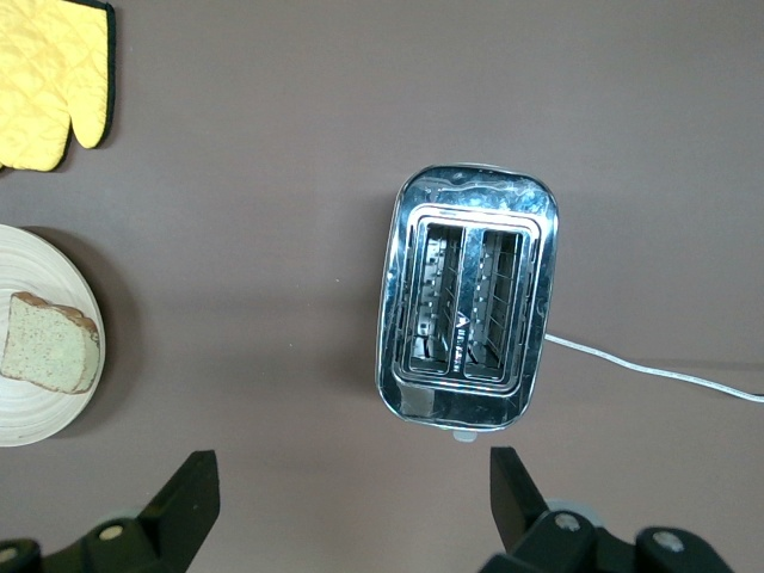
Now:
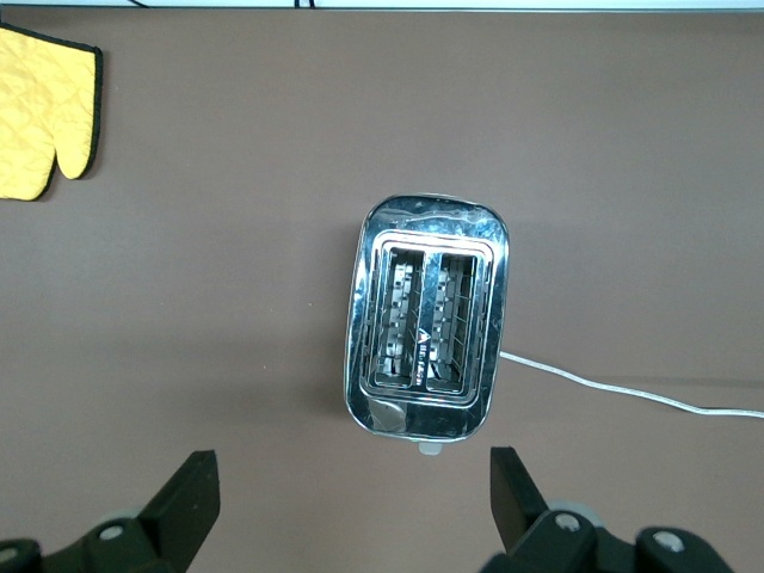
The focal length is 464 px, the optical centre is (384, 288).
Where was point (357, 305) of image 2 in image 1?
[390, 285]
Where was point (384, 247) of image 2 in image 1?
[421, 223]
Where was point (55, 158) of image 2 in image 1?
[70, 126]
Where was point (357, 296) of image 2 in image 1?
[390, 276]
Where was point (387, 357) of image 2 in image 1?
[418, 337]
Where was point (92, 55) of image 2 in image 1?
[104, 13]
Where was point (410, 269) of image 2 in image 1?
[444, 244]
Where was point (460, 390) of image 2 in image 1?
[500, 378]
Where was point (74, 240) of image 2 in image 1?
[94, 213]
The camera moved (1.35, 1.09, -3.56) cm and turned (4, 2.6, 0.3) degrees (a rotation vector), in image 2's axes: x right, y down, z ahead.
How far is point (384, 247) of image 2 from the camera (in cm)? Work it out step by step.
In image 1: (421, 223)
Lens distortion: small
Corrected for the turn = (421, 223) rotated by (-4, -2.6, -0.3) degrees = (399, 256)
Parallax in x = 399 - 384 = 15 px
Pixels from centre = 399 - 384 = 15 px
Depth = (focal length * move right - pixels from centre * move ahead) / parallax = (464 * 1.35 - 15 * (-3.56)) / 15 = (626.4 - (-53.4)) / 15 = 679.8 / 15 = 45.3 cm
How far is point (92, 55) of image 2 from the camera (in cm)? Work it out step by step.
In image 1: (104, 13)
Lens distortion: small
Corrected for the turn = (104, 13) rotated by (-4, -2.6, -0.3) degrees = (85, 50)
Parallax in x = 85 - 92 = -7 px, too small to triangulate
Depth ≈ 62.6 cm
